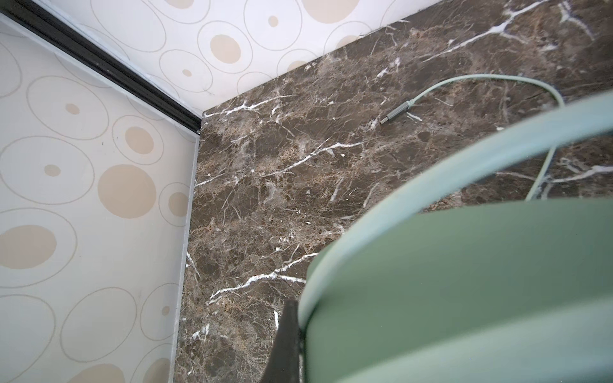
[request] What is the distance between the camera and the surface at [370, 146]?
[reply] The depth is 34.7 centimeters.
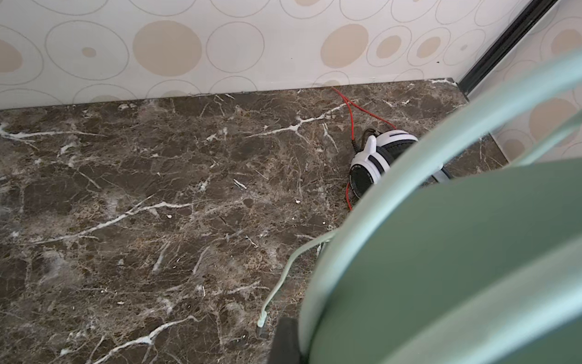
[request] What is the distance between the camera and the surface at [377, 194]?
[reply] The depth is 6.8 centimeters.
